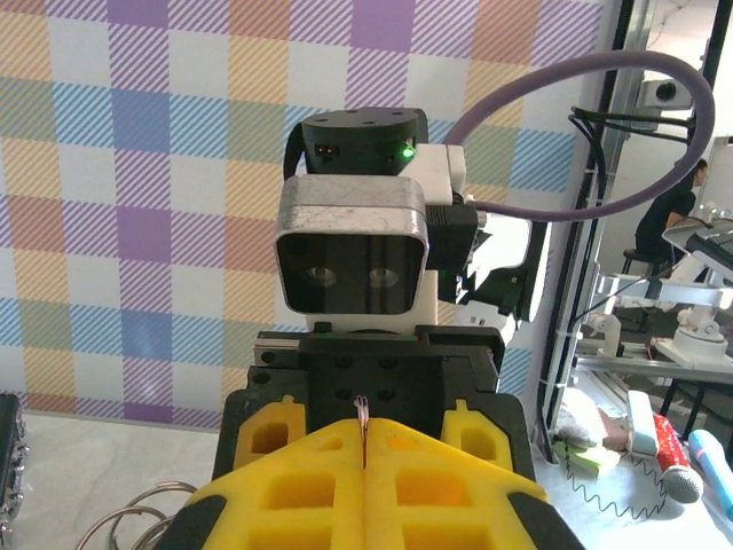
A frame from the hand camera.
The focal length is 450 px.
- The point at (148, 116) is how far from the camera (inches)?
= 26.7
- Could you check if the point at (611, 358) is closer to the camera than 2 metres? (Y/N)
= Y
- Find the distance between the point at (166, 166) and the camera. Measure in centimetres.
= 69.7
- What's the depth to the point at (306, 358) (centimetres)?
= 16.3
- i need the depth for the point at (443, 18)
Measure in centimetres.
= 63.0
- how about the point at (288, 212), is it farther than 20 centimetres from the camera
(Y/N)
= N
